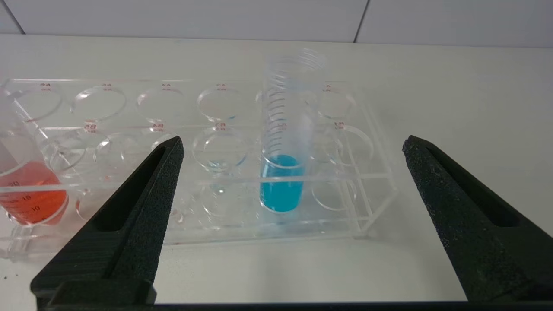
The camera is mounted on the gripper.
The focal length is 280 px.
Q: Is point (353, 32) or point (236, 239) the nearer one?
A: Point (236, 239)
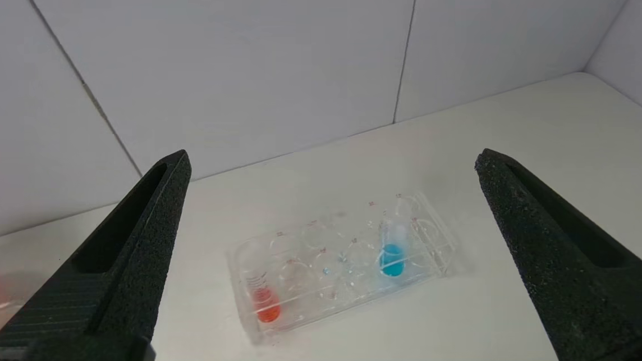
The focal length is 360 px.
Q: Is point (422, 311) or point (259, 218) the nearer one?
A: Point (422, 311)
